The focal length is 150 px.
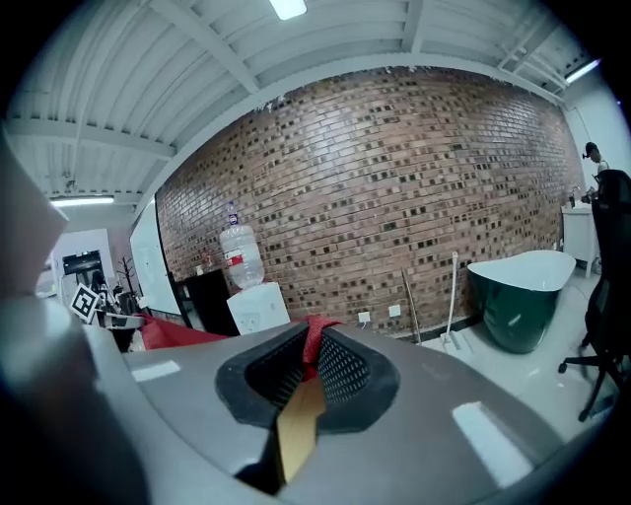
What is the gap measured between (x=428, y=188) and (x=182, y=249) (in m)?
2.62

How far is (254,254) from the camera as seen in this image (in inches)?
39.96

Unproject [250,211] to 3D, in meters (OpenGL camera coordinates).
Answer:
(-0.550, 0.332, -1.226)

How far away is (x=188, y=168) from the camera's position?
1350 millimetres

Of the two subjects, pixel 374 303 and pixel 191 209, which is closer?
pixel 374 303

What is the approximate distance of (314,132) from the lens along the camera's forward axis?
100.1cm

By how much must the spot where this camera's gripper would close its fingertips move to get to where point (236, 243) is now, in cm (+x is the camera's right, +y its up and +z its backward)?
(-51.5, 9.6, -82.9)

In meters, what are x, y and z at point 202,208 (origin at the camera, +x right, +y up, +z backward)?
(-1.199, 0.441, -1.362)

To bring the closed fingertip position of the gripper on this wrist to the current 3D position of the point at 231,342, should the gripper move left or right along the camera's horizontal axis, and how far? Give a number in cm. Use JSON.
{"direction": "left", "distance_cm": 3.9}

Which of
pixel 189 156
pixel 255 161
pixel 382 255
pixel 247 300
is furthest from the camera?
pixel 189 156

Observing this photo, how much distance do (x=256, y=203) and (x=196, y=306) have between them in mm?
1028

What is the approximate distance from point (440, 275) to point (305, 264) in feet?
3.54

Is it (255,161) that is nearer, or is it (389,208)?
(389,208)

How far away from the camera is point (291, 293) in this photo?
125.7 cm

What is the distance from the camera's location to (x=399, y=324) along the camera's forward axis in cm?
108.0

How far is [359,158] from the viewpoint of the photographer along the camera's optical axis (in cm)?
96.4

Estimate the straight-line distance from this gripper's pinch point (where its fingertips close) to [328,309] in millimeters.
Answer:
1192

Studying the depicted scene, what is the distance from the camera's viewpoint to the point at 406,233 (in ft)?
3.18

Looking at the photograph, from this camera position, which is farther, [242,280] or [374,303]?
[374,303]

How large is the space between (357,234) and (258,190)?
88.4 cm

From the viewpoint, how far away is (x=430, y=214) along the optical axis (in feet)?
2.97

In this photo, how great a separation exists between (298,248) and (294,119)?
3.575ft

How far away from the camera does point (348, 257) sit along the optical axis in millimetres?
1097

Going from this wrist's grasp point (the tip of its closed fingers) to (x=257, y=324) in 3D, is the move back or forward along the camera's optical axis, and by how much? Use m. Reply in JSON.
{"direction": "forward", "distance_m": 0.795}

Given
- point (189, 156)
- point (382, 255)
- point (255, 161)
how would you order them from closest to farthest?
point (382, 255), point (255, 161), point (189, 156)

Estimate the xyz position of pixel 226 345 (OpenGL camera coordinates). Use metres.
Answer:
(-0.046, -0.051, -0.064)

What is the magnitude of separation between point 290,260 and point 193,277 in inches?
34.11
